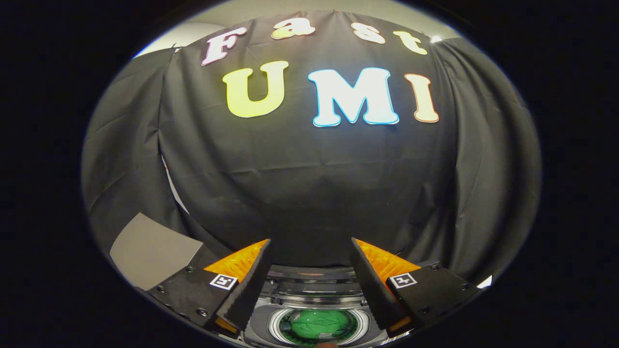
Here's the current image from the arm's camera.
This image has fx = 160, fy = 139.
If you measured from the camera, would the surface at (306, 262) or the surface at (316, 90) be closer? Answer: The surface at (316, 90)
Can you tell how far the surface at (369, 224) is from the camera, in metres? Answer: 0.795 meters
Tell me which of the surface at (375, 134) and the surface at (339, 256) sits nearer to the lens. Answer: The surface at (375, 134)
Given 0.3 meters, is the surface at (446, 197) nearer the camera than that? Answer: No
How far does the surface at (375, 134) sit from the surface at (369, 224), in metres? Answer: 0.529 meters
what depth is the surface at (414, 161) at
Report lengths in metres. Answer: 0.655 meters
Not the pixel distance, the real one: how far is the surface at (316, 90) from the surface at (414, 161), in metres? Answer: 0.585 meters
